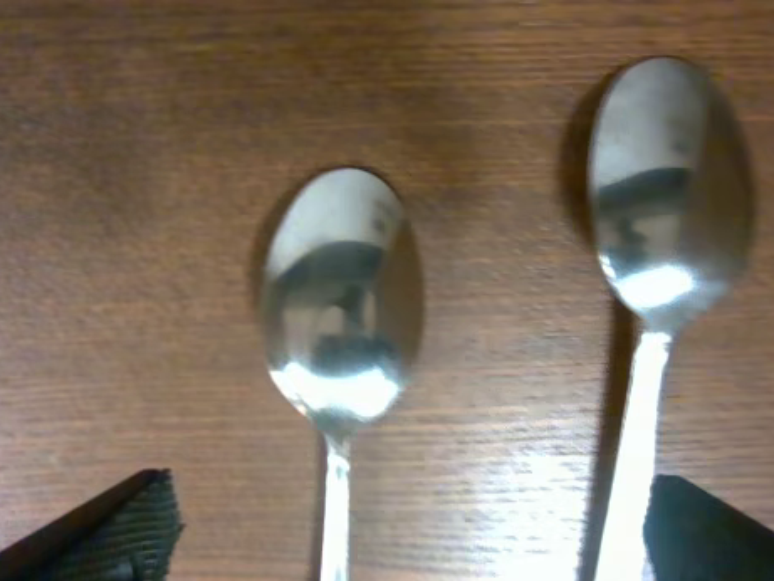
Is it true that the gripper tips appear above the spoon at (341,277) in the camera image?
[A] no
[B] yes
A
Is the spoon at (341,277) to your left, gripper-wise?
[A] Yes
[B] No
A
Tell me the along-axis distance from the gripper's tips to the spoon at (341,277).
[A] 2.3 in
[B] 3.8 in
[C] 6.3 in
A
